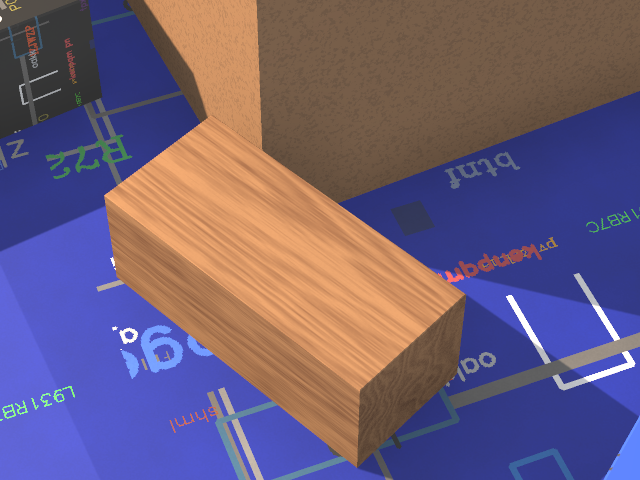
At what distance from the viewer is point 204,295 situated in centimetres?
60.5

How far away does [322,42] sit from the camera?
60.4 cm

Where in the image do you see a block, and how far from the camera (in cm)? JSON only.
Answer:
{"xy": [286, 287], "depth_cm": 58.8}

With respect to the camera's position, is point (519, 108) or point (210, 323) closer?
point (210, 323)

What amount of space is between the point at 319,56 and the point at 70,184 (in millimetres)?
137

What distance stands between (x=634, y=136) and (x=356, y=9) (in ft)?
0.54

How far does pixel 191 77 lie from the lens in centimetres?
69.5

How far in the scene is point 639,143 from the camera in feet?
2.30

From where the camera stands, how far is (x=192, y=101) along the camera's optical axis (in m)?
0.71

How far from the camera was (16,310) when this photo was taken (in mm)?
644

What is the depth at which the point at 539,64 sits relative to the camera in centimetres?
67.3

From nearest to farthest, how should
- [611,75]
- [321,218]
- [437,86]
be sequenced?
[321,218] → [437,86] → [611,75]

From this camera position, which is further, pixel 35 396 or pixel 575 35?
pixel 575 35

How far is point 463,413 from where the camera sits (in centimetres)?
61.5

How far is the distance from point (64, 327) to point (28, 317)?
1.5 centimetres

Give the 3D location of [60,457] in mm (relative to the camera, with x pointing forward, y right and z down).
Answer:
(602, -95, 80)

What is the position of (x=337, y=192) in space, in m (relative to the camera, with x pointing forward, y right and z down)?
(0.674, 0.007, -0.019)

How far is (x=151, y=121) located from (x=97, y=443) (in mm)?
163
